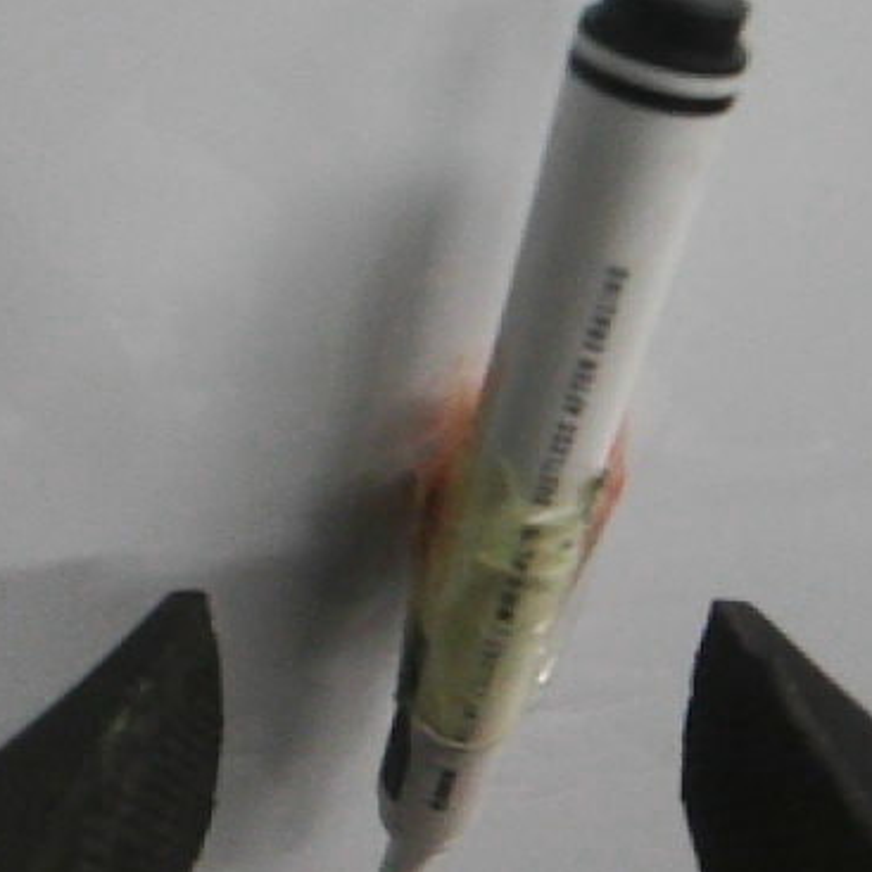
the marker near (656, 58) left/right from fingers (centimetres) = 1.7 to the right
the marker near (656, 58) offset from the gripper tips along pointing direction (centimetres) = 0.8
vertical aim offset for the marker near (656, 58), gripper frame (centimetres) = 5.9 up
